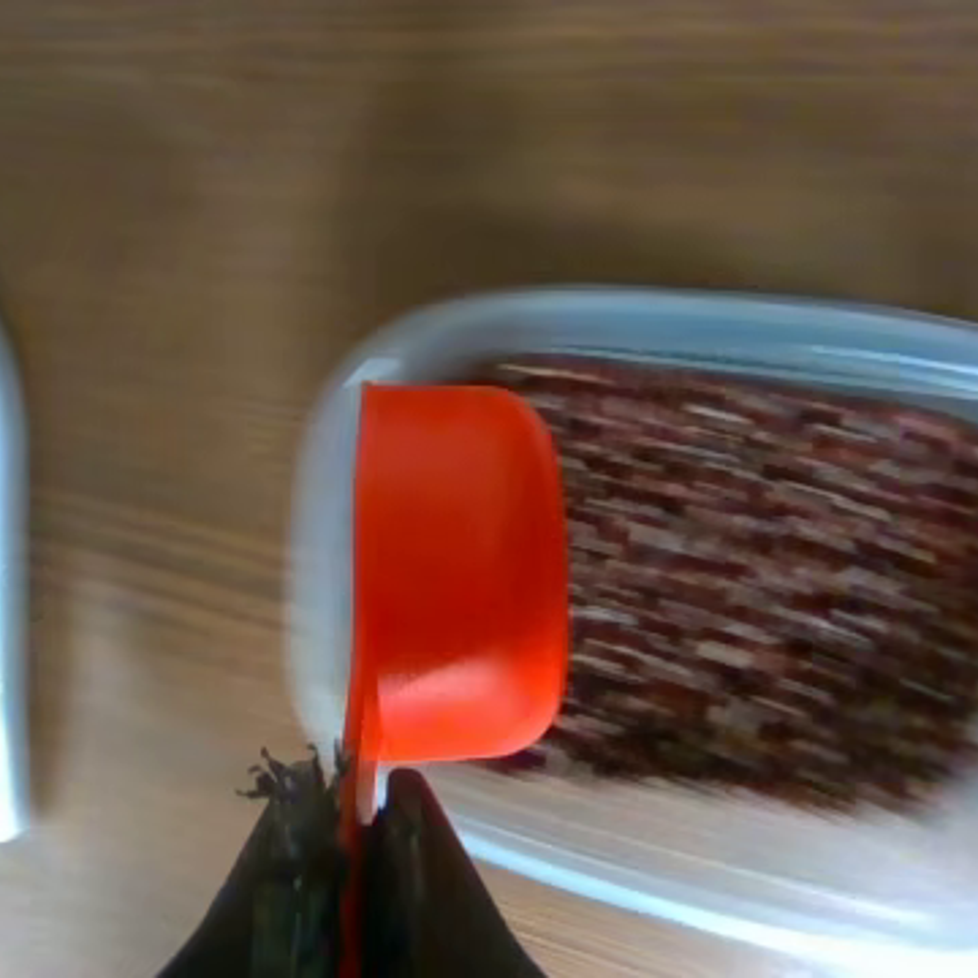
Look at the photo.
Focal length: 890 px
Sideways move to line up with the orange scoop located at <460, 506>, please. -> About 11 mm right, I think.
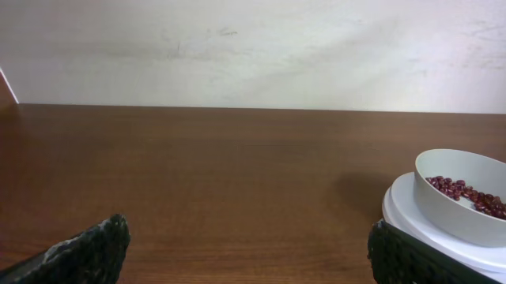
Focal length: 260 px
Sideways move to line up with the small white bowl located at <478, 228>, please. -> About 203 mm right, I think.
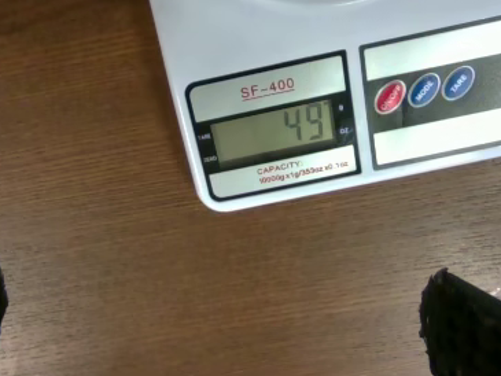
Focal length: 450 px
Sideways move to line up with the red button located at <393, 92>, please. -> About 73 mm right, I think.
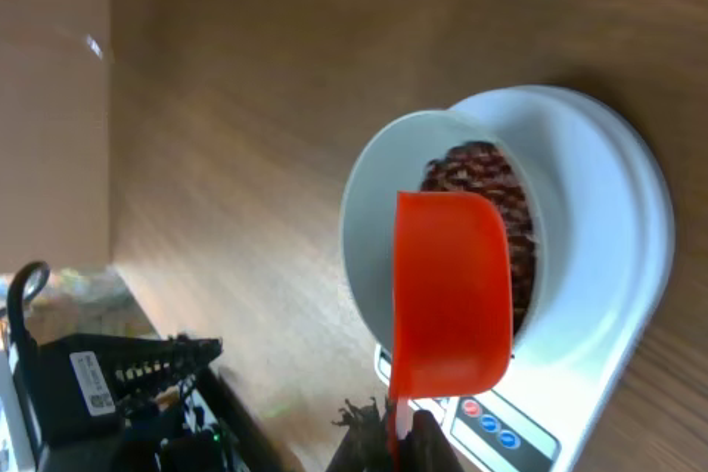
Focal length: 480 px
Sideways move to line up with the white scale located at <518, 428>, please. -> About 63 mm right, I think.
